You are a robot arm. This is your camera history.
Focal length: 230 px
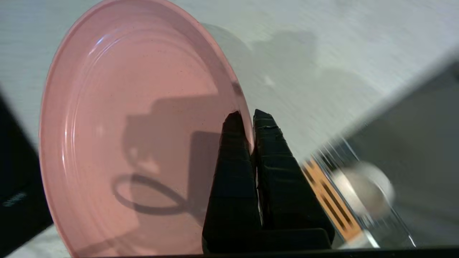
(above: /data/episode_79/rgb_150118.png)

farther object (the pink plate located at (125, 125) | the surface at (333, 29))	surface at (333, 29)
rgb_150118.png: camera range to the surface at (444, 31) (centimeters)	24.9
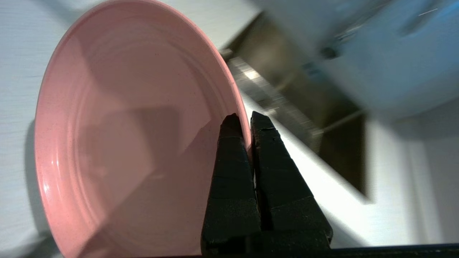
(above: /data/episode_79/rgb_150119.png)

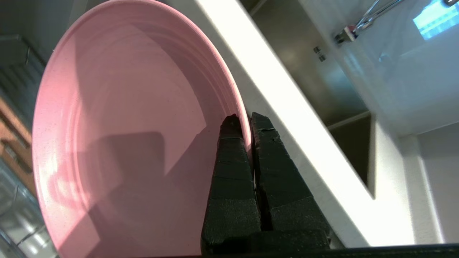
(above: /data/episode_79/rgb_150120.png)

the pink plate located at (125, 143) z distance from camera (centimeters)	20.5
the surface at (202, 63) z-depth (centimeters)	14.8
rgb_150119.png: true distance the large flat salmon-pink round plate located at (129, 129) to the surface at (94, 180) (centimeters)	5.8
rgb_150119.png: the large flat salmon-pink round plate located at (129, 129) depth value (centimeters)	19.4
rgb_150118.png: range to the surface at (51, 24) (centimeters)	26.3
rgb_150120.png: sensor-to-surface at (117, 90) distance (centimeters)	19.7
